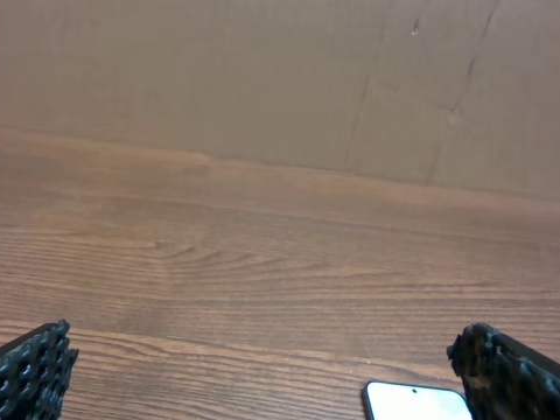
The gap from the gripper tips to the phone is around 231 mm.
